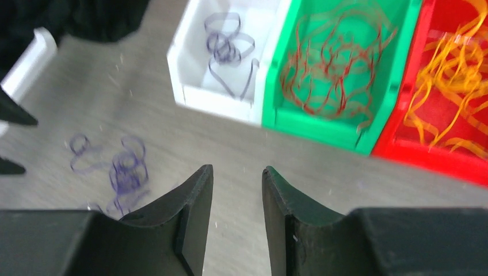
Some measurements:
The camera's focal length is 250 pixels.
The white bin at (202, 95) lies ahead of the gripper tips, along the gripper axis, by 15.7 centimetres.
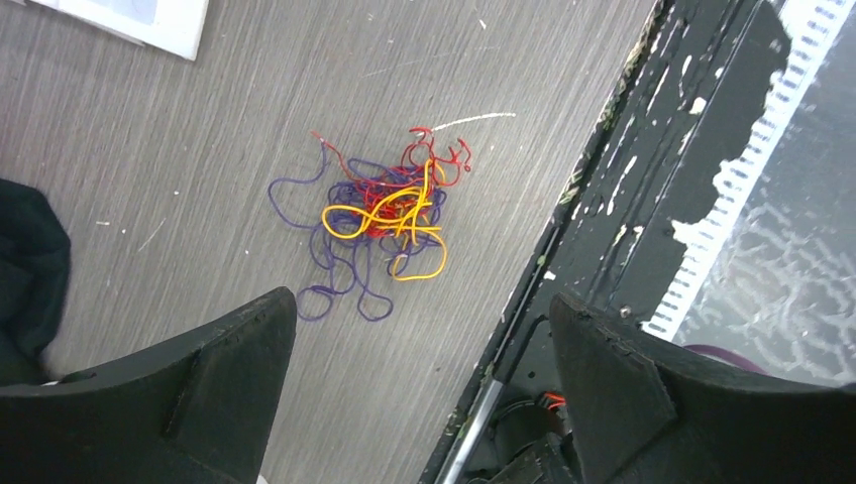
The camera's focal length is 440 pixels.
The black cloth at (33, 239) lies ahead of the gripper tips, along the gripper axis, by 14.0 centimetres.
